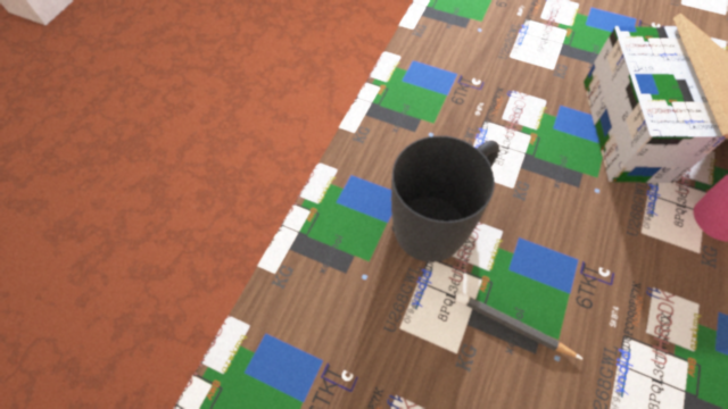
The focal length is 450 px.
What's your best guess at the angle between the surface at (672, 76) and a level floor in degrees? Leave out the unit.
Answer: 0
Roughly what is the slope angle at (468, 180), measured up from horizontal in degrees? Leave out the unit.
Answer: 87
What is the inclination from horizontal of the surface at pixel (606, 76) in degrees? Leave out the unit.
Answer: 90
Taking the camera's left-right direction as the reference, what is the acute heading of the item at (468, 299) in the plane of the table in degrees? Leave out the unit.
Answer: 29
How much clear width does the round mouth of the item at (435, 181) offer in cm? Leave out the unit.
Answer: 7.0
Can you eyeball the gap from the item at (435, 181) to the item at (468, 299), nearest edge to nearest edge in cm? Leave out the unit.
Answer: 2.9
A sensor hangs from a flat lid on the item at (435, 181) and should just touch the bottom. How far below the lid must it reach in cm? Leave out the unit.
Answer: 8.3
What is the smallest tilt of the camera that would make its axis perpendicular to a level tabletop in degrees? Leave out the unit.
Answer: 28
